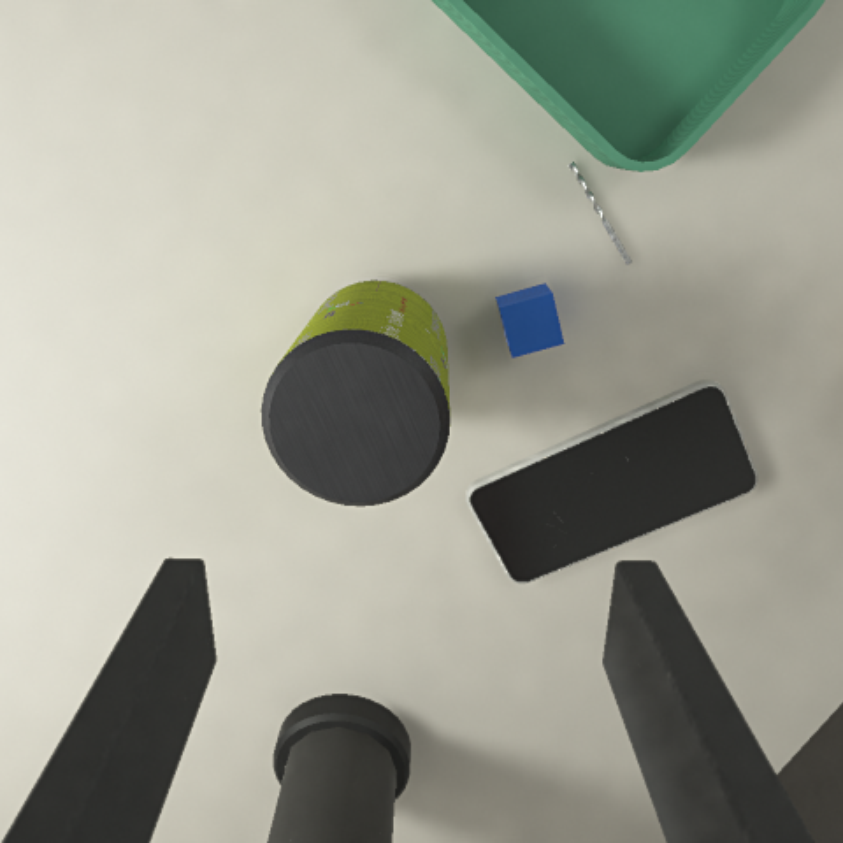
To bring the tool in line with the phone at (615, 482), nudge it right.
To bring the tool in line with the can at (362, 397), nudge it left.
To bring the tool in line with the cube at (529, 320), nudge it right.
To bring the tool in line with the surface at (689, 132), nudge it right.
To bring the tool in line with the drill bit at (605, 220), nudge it right.
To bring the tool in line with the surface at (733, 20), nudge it right.
